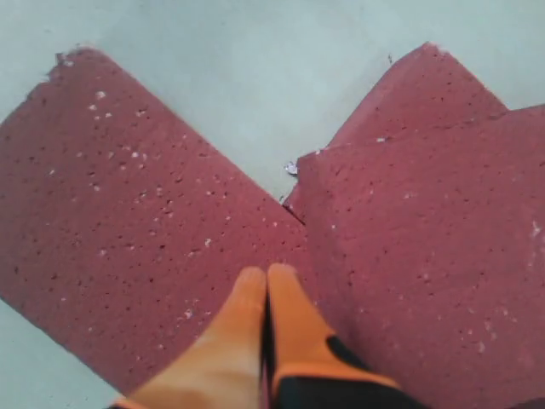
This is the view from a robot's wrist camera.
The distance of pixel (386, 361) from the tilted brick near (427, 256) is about 5 centimeters.
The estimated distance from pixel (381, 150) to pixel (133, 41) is 16 centimeters.
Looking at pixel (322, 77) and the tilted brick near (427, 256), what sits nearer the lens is the tilted brick near (427, 256).
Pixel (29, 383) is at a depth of 24 centimeters.
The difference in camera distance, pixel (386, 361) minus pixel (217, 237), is -4 centimeters.
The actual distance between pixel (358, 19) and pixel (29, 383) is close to 29 centimeters.
